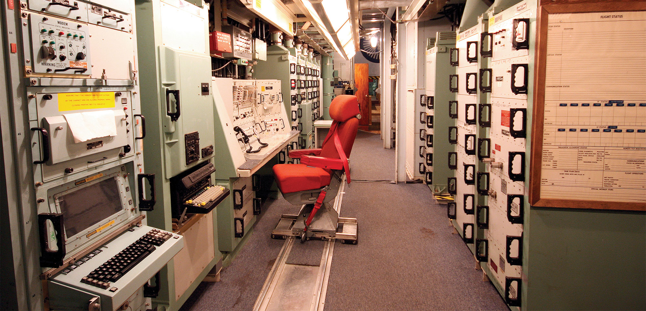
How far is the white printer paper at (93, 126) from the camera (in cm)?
148.7
